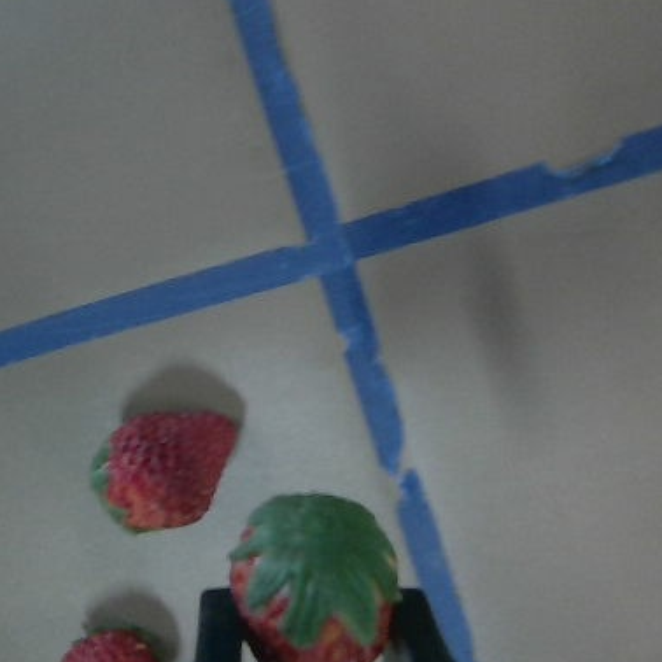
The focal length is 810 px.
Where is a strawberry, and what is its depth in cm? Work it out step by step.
Pixel: (312, 577)
Edge pixels: (236, 598), (395, 577)
Size in pixels = √((395 − 236)² + (598 − 577)²) = 160 px
True size ≈ 2.9 cm
Distance from the camera = focal length × true size ÷ size in pixels = 810 × 2.9 ÷ 160 = 14.7 cm
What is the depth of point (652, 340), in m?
0.194
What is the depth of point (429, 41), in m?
0.184
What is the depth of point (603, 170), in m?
0.185
